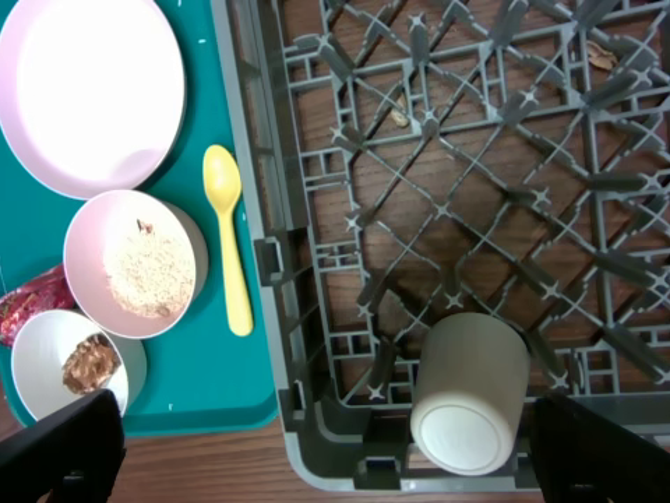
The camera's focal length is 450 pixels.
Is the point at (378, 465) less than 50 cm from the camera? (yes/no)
yes
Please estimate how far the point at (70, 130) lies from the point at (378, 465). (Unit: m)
My estimate is 0.377 m.
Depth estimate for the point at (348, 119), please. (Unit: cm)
Close to 34.0 cm.
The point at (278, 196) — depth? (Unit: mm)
About 302 mm from the camera.
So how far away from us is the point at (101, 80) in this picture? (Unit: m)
Close to 0.384 m.
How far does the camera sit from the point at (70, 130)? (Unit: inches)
I'd say 15.6 in.
